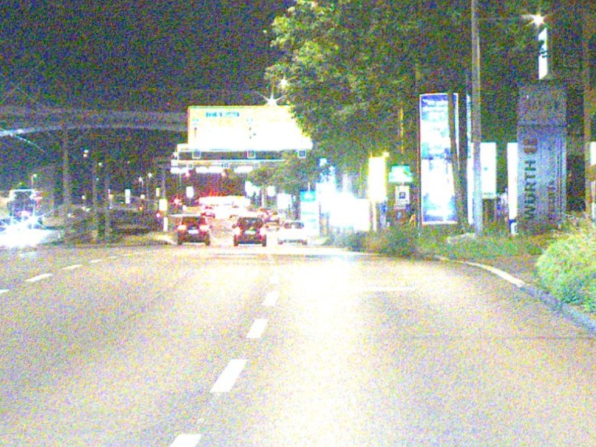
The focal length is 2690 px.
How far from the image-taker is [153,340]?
24.1 m

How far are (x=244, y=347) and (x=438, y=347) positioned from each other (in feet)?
5.58

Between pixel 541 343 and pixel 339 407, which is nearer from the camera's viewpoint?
pixel 339 407

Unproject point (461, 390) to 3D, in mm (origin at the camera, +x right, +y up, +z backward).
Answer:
(1137, -1154, -18702)

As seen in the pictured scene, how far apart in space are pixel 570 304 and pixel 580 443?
50.2 feet

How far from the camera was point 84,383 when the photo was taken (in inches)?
750

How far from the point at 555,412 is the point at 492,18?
48767 millimetres

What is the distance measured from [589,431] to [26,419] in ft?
11.2

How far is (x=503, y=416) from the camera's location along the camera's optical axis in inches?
657

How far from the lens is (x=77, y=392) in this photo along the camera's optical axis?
1845 centimetres

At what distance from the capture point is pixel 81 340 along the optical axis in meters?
24.0

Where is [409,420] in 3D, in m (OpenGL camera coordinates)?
(0.68, -1.19, -16.37)

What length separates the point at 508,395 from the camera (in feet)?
59.8

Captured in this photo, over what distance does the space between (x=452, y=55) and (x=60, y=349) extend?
43824 millimetres

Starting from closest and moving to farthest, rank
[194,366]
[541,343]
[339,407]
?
[339,407], [194,366], [541,343]

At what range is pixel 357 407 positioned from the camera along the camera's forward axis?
56.9 ft

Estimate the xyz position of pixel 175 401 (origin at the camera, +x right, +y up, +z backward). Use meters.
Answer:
(-0.81, -1.16, -17.77)

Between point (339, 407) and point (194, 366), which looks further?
point (194, 366)

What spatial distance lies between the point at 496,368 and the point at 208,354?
8.24ft

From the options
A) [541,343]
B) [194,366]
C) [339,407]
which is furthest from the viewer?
[541,343]

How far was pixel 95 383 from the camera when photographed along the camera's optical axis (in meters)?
18.7

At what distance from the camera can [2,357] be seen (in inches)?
851
